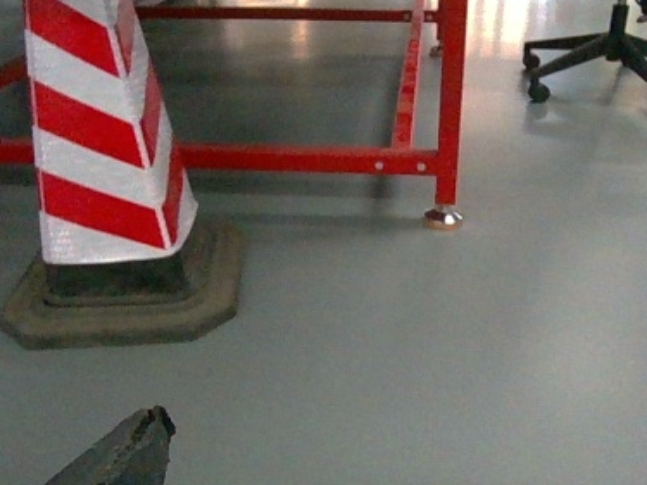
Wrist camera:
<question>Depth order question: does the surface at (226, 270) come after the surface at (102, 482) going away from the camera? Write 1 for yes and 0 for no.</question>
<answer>1</answer>
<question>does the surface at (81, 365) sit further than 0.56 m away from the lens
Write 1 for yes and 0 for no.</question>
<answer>1</answer>
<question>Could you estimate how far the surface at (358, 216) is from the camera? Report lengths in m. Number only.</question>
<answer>1.42</answer>
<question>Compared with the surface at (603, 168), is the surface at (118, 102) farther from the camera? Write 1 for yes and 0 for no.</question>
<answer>0</answer>
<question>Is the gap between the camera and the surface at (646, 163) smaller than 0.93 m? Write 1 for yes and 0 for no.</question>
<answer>0</answer>
